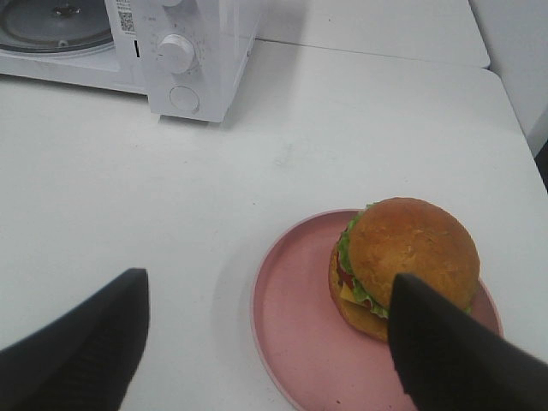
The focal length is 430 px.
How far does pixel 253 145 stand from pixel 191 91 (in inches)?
3.77

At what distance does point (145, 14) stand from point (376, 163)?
30.0cm

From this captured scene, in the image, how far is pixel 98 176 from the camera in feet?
1.562

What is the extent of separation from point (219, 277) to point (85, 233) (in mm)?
144

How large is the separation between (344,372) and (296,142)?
0.281 metres

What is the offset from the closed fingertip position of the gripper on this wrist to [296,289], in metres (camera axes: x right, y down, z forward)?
(0.020, 0.057, 0.260)

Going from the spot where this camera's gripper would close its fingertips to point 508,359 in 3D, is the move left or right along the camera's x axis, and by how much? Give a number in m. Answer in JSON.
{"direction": "right", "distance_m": 0.043}

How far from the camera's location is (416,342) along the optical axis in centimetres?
10.5

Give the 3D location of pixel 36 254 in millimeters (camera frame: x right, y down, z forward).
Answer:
(-224, 61, 407)

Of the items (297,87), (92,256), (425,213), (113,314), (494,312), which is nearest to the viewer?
(113,314)

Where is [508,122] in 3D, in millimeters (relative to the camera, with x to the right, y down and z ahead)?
(312, -90, 576)

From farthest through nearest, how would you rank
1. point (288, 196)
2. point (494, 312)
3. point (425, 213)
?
point (288, 196)
point (494, 312)
point (425, 213)

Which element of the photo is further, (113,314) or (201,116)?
(201,116)

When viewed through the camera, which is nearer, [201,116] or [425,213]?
[425,213]

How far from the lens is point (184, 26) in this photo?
442 millimetres

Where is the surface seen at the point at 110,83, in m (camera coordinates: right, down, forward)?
(-0.195, -0.127, 0.514)

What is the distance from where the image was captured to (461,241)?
29.1 cm

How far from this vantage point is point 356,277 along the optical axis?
313mm

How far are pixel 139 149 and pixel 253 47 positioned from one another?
27.5 centimetres

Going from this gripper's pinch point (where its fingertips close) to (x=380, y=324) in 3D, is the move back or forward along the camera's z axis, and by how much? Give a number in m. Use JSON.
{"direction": "forward", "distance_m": 0.209}

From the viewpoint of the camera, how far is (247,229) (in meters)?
0.435

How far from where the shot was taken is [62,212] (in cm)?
44.1

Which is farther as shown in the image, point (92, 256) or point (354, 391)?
point (92, 256)

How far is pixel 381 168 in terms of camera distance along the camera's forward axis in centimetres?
50.6

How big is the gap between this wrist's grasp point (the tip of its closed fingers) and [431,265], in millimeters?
194

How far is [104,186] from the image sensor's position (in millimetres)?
467

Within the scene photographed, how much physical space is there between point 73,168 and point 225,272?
223 millimetres
